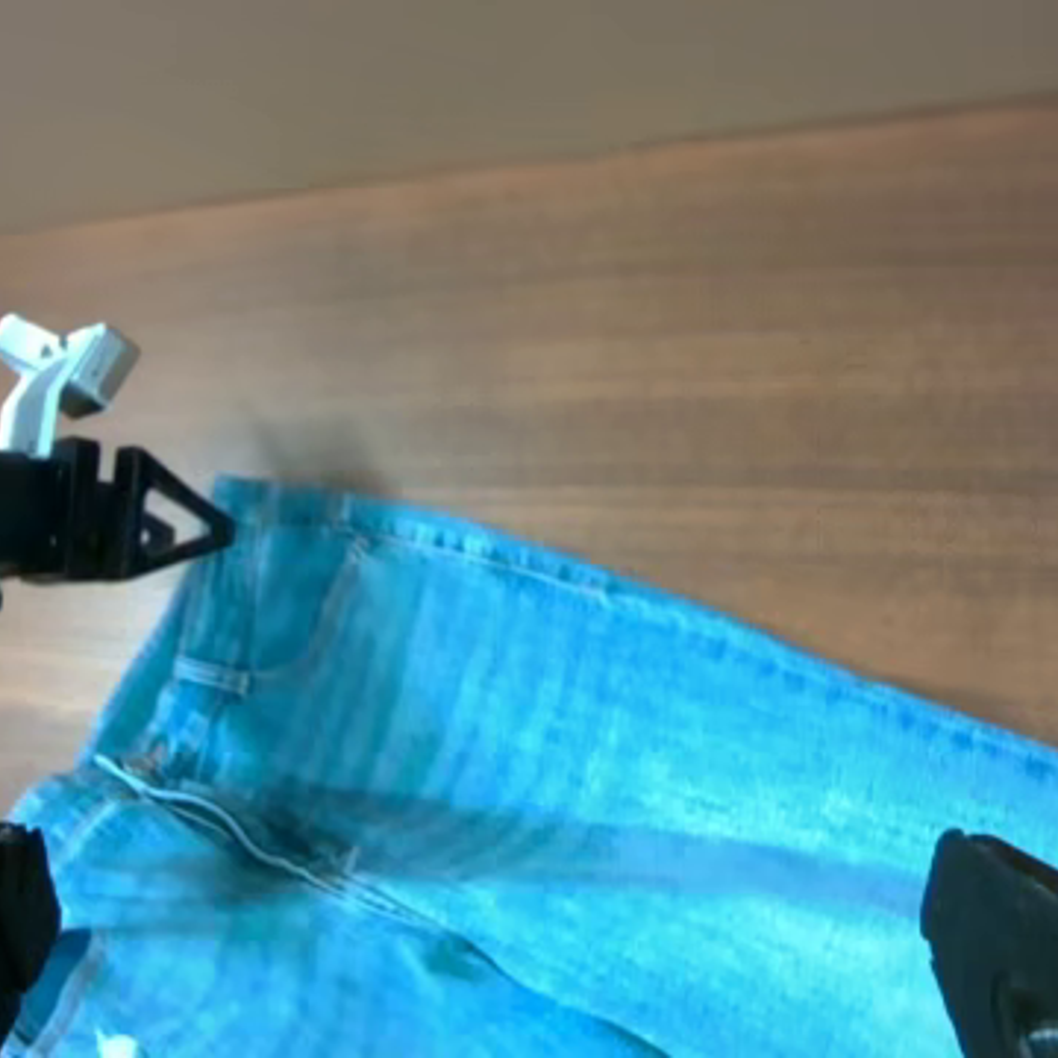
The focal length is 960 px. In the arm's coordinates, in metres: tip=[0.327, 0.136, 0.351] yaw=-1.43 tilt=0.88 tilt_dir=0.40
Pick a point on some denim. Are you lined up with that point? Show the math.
Denim: pixel (474, 809)
Spot straight below the gripper: (734, 928)
Error right in the image ≈ -0.121 m
Error up in the image ≈ 0.053 m
Image right, in the arm's axes = (cos(yaw), sin(yaw)) = (cos(-1.43), sin(-1.43)) = (0.140, -0.990)
Image up, in the arm's axes = (-sin(yaw), cos(yaw)) = (0.990, 0.140)
Move = error right * image right + error up * image up = -0.121 * (0.140, -0.990) + 0.053 * (0.990, 0.140) = (0.036, 0.127) m
Target = tip + move = (0.327, 0.136) + (0.036, 0.127) = (0.363, 0.263) m
Distance to move = sqrt(0.036^2 + 0.127^2) = 0.132 m
Lined up (within 0.02 m)? 0.132 >= 0.02, so no
